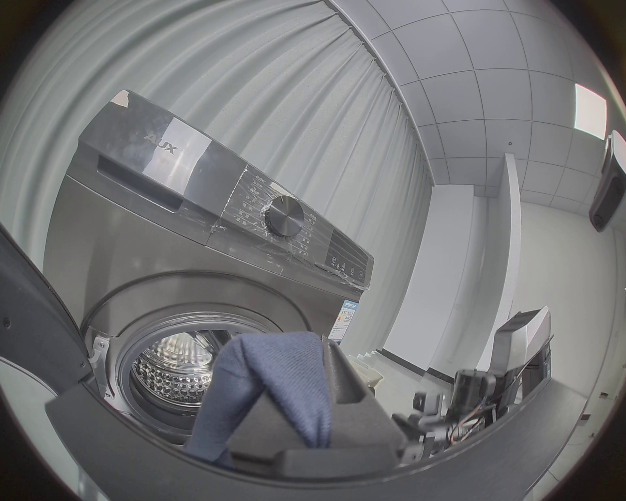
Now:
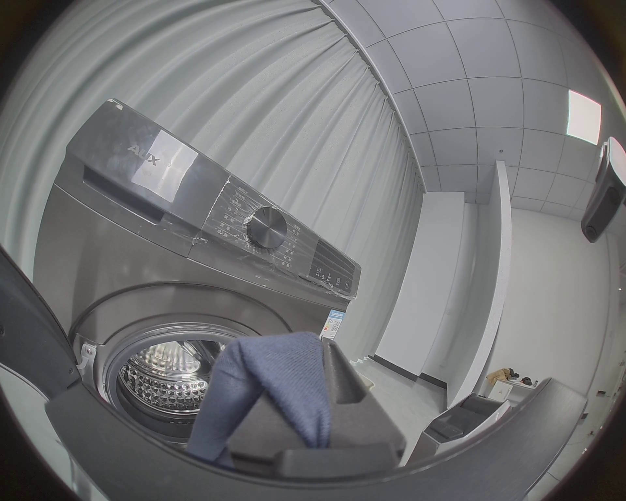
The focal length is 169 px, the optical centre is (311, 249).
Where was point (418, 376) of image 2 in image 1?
[425, 371]
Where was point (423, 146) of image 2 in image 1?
[432, 138]
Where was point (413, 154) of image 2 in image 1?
[422, 146]
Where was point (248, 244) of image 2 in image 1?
[267, 232]
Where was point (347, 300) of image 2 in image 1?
[360, 291]
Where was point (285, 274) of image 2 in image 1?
[302, 262]
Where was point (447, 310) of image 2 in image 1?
[455, 304]
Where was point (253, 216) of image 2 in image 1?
[271, 205]
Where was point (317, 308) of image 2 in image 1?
[332, 297]
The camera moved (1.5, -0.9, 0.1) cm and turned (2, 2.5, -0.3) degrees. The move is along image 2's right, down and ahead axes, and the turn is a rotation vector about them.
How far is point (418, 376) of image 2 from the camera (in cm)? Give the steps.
Match in image 1: (425, 371)
Lens distortion: too large to triangulate
Depth by eye: about 165.8 cm
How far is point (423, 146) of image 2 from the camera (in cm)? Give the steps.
Match in image 1: (432, 138)
Lens distortion: too large to triangulate
Depth by eye: about 190.3 cm
